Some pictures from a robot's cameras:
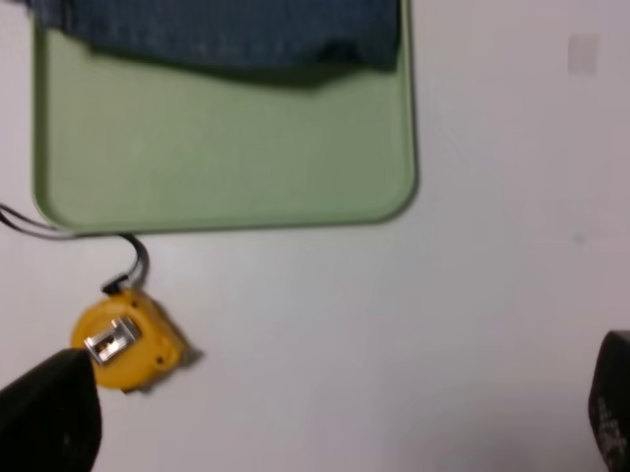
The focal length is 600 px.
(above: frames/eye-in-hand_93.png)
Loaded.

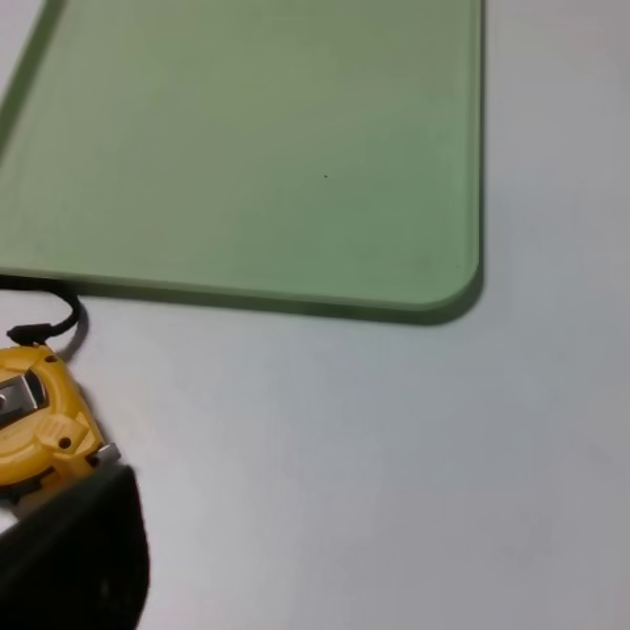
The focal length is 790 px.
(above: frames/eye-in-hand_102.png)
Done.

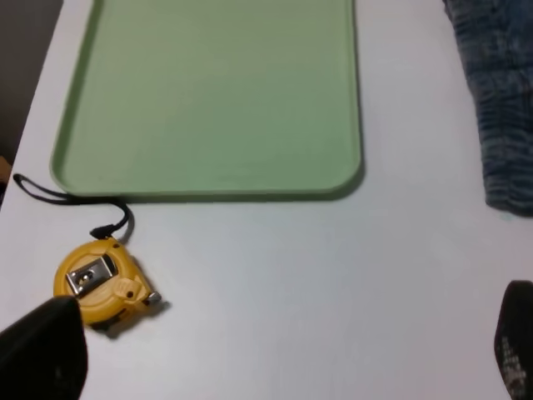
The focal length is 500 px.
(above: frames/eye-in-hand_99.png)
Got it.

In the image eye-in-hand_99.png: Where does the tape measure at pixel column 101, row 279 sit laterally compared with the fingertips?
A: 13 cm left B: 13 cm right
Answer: A
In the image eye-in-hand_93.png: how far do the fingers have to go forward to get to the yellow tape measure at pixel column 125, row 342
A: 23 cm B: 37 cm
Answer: A
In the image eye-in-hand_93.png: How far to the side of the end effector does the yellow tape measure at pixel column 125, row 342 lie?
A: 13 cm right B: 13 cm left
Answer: B
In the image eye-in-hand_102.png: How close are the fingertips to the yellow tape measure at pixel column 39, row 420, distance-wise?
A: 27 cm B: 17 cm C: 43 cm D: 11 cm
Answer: A
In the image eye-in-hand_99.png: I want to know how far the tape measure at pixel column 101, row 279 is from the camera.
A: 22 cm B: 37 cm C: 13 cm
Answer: B
